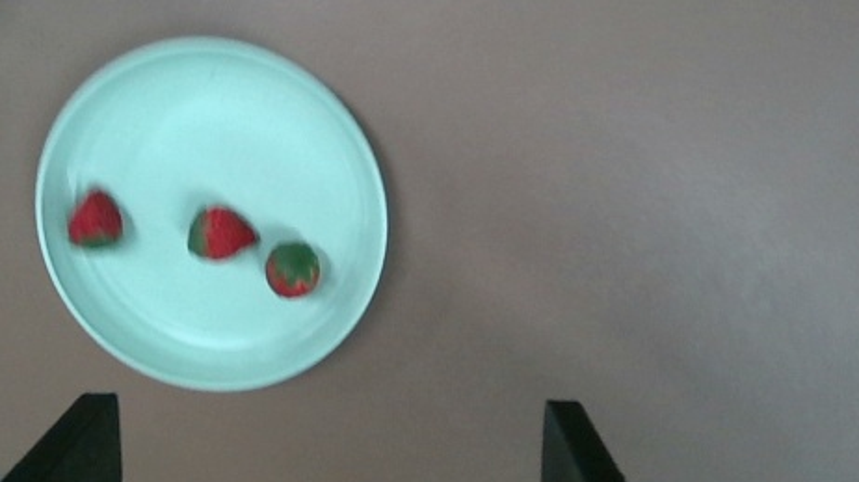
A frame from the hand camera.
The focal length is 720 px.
Prompt: Ignore everything else; how wide is the mint-green plate near (188, 123)?
Response: I'd estimate 19.8 cm.

Prompt: will need to grip the small red strawberry near (220, 233), how wide is it
Response: 3.4 cm wide.

Prompt: Where along the depth axis is the mint-green plate near (188, 123), counting from the camera?
Response: 41.6 cm from the camera.

